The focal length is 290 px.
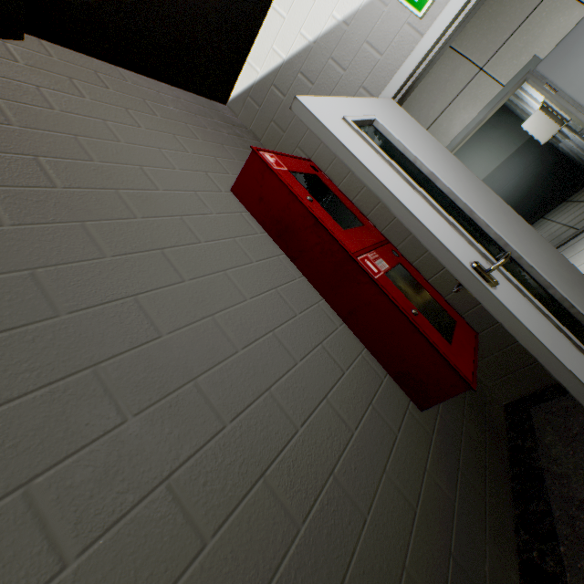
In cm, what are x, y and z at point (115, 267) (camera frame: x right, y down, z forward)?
(-58, -8, 96)

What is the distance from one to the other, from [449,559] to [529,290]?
3.62ft

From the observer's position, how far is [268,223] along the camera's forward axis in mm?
1646

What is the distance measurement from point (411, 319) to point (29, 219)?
1483mm

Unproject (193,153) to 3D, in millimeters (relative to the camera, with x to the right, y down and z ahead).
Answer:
(-591, -833, 1759)

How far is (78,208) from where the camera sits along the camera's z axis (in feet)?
3.35

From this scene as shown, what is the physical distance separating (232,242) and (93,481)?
1040 mm

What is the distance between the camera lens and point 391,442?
120 cm

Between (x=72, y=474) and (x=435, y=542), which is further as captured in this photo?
(x=435, y=542)

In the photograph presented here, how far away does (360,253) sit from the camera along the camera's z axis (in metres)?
1.52

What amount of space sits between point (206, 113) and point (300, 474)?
2502mm

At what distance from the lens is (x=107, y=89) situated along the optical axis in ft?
5.38

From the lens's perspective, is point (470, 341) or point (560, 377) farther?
point (470, 341)

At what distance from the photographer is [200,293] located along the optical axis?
3.62ft

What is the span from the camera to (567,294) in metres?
1.40

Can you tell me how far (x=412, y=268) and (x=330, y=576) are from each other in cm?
158

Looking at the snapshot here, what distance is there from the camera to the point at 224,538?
0.68 metres

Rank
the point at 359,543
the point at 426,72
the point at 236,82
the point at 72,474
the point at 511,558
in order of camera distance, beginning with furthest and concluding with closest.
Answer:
the point at 236,82 > the point at 426,72 > the point at 511,558 > the point at 359,543 > the point at 72,474

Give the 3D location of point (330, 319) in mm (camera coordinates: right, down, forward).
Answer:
(199, 143, 1497)

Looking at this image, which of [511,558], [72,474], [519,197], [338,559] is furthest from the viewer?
[519,197]

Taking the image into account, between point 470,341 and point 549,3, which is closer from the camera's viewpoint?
point 470,341

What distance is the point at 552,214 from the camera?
635 cm

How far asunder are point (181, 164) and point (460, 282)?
1.50 m
